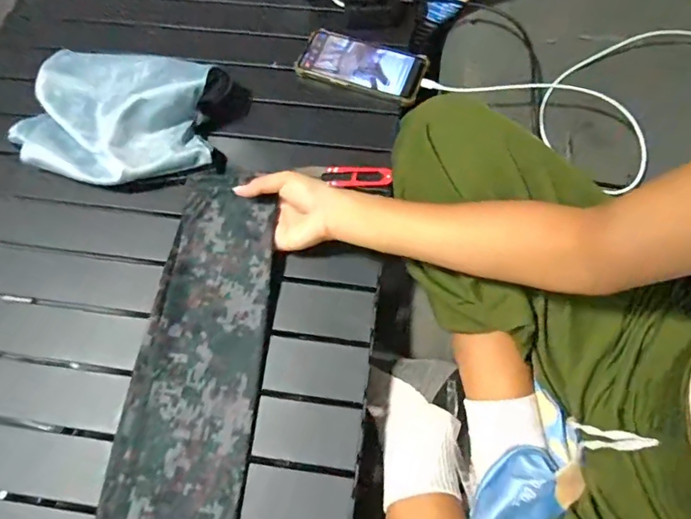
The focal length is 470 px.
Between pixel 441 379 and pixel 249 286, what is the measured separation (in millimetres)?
230

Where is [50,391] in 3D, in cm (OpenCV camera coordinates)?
(-28.9, 12.7, 47.3)

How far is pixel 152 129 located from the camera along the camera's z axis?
1.737ft

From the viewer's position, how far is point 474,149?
45.5 centimetres

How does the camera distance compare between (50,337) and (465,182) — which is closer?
(465,182)

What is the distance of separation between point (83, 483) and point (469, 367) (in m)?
0.385

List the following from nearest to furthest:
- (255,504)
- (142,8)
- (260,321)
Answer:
(255,504)
(260,321)
(142,8)

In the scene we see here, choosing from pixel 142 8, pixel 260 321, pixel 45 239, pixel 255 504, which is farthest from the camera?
pixel 142 8

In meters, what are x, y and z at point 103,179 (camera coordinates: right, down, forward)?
(-0.278, -0.093, 0.535)

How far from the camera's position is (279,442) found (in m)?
0.447

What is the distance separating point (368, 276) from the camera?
50.5cm

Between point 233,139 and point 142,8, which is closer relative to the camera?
point 233,139

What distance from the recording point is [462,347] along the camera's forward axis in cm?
52.0

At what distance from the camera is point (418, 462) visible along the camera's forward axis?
47.3 cm

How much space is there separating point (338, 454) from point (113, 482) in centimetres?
20.2

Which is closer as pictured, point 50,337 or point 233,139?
point 50,337

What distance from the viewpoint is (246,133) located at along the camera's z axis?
0.571 metres

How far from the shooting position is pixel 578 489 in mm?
435

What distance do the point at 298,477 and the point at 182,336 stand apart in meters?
0.177

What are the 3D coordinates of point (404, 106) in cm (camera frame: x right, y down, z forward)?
(7.6, -19.8, 58.7)

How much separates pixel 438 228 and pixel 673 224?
0.588 feet

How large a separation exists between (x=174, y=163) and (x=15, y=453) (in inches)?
12.49

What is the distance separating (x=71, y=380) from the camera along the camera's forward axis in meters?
0.477
